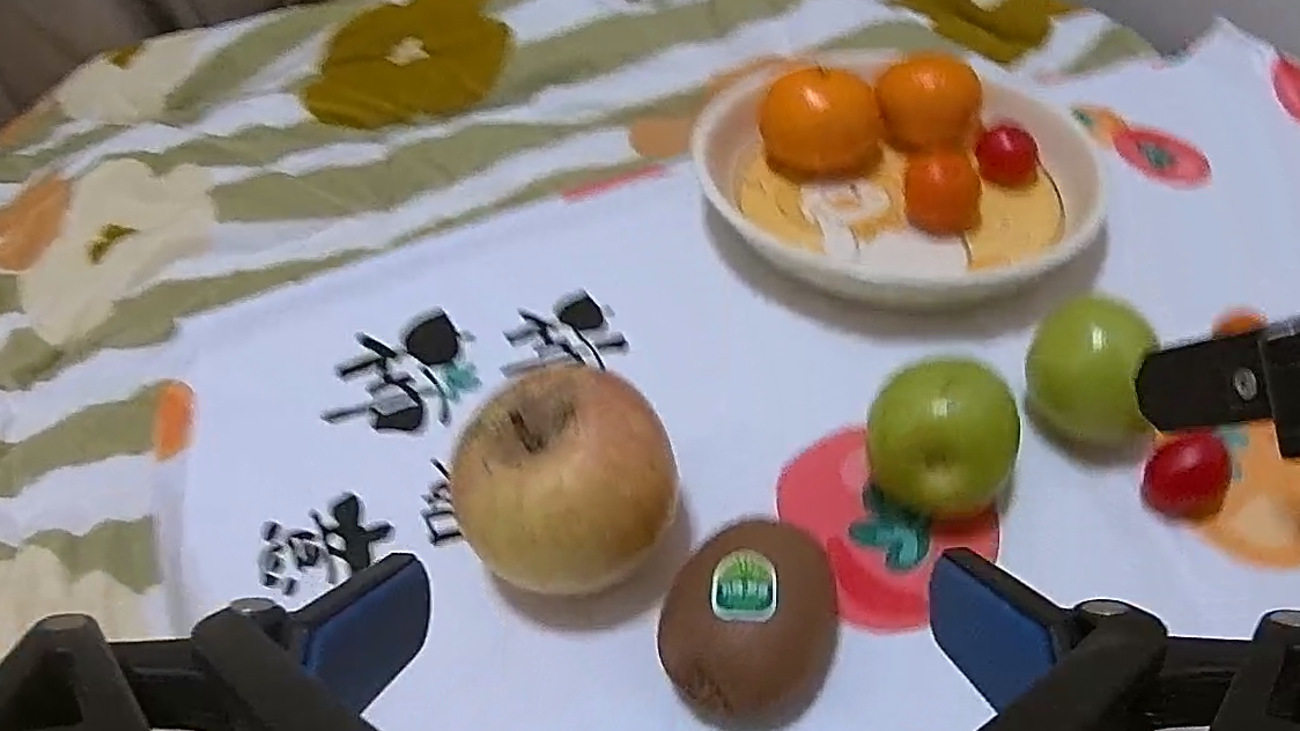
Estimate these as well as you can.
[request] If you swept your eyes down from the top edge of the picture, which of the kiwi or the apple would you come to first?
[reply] the apple
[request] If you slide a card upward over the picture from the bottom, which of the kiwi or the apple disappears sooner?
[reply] the kiwi
